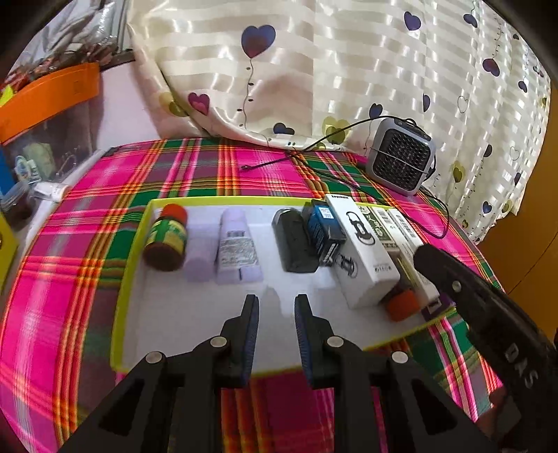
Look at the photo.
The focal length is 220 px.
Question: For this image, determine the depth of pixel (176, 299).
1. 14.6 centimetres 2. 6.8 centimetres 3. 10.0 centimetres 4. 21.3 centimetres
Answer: 1. 14.6 centimetres

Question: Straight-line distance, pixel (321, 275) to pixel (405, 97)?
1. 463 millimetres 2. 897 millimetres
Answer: 1. 463 millimetres

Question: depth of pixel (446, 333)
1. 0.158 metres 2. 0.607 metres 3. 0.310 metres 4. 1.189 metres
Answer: 1. 0.158 metres

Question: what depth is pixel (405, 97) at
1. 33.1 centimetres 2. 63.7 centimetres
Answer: 1. 33.1 centimetres

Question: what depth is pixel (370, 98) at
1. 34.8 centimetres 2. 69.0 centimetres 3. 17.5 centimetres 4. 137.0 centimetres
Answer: 1. 34.8 centimetres

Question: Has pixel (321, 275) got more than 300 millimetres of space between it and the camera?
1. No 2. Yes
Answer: 1. No

